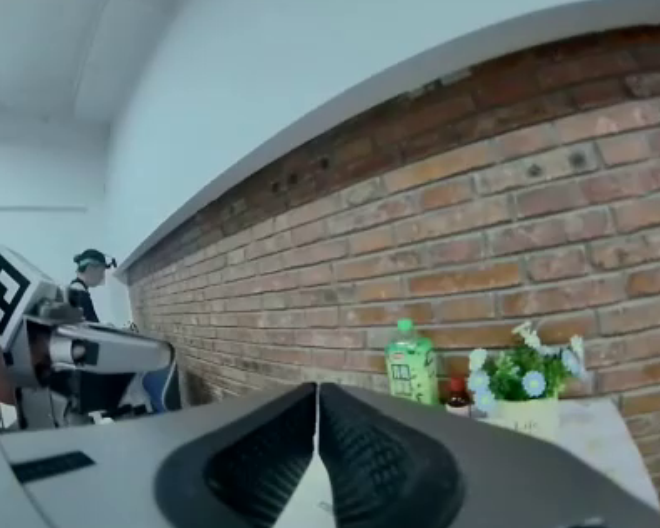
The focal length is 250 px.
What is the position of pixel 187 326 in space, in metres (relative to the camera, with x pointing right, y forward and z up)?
(-0.745, 1.196, -0.335)

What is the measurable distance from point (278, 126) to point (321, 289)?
426 mm

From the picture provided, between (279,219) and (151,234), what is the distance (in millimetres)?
844

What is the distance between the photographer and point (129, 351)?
0.517ft

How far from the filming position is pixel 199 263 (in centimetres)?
106.5

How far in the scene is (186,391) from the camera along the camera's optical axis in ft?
4.309

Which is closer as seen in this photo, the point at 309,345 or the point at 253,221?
the point at 309,345

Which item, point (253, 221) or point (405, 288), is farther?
point (253, 221)

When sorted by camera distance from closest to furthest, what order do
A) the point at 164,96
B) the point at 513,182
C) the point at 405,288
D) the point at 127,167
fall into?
the point at 513,182 → the point at 405,288 → the point at 164,96 → the point at 127,167

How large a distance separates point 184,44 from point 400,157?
128.1 centimetres

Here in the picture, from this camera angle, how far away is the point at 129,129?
146.1 centimetres

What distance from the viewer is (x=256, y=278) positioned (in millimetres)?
826

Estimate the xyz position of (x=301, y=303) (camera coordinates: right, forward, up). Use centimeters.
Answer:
(-8.1, 71.3, -11.3)

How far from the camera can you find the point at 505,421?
318 millimetres

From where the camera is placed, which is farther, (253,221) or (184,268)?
(184,268)

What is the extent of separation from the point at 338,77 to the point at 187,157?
2.182 ft

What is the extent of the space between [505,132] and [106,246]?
3168mm

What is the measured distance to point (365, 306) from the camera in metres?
0.594

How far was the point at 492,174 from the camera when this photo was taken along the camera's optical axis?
41.9cm

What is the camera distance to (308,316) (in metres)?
0.702

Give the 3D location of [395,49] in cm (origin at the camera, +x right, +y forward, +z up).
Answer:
(12.1, 36.3, 38.6)

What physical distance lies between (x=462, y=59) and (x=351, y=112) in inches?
9.83

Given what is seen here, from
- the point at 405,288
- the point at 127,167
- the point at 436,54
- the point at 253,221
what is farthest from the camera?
the point at 127,167
